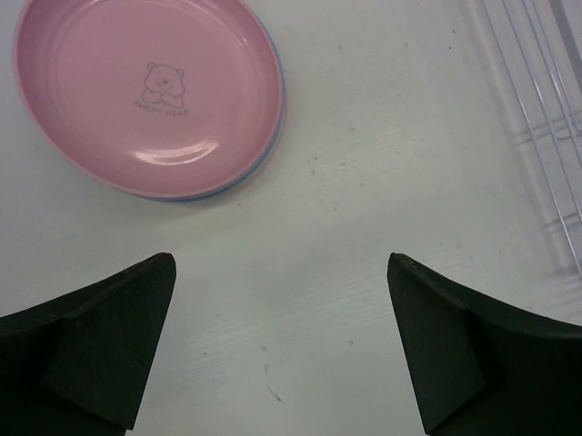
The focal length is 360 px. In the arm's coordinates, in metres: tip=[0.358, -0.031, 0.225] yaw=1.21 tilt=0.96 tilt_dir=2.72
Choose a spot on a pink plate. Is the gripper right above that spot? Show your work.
Pink plate: at (158, 94)
Going straight down, the gripper lands at: (270, 253)
Offset right in the image: about -0.101 m
Offset up in the image: about 0.144 m
Image right, in the arm's axes = (cos(yaw), sin(yaw)) = (cos(1.21), sin(1.21)) = (0.353, 0.936)
Image up, in the arm's axes = (-sin(yaw), cos(yaw)) = (-0.936, 0.353)
Move = offset right * image right + offset up * image up = -0.101 * (0.353, 0.936) + 0.144 * (-0.936, 0.353) = (-0.170, -0.044) m
New position = tip + move = (0.358, -0.031) + (-0.170, -0.044) = (0.188, -0.075) m
Length of the move = sqrt((-0.170)^2 + (-0.044)^2) = 0.176 m
Lined up (within 0.02 m)? 0.176 >= 0.02, so no
